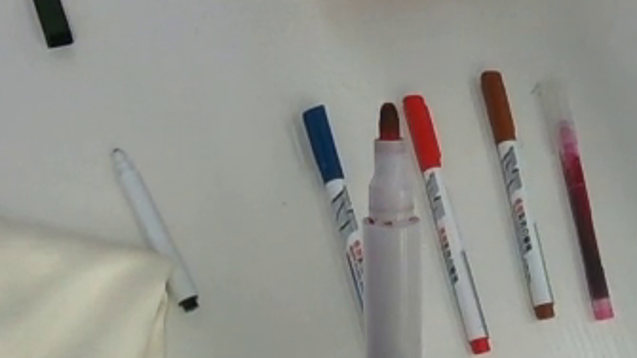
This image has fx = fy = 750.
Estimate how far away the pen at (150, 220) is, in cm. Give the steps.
True size ≈ 8.4 cm
Opposite edges: (116, 148), (192, 308)
Size in pixels = √((192 - 116)² + (308 - 148)²) = 177 px
Depth = focal length × true size / size in pixels = 750 × 8.4 / 177 = 35.6 cm
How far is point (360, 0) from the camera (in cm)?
40.8
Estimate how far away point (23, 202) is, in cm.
33.2
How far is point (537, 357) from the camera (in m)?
0.392
